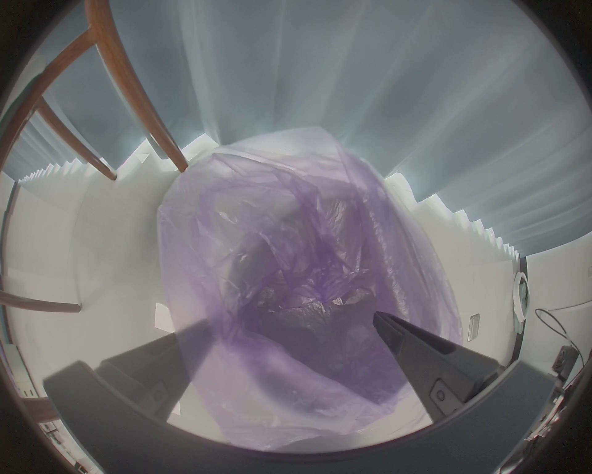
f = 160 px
Estimate how far from the lens the spot at pixel (x=376, y=118) is. Answer in millimetres. -> 278
What is the direct line distance between the spot at pixel (x=280, y=293) and the spot at pixel (x=237, y=123) (millimetres)? -> 338
What distance is the spot at pixel (x=207, y=112) from the camera at (millimetres)? -> 237
Quick one: depth of the spot at pixel (x=280, y=293) (millimetres)? -> 167
What's the camera's distance to the spot at pixel (x=237, y=123) (millimetres)? -> 283
From the camera, how far is the spot at pixel (x=397, y=190) (millimetres)? -> 475
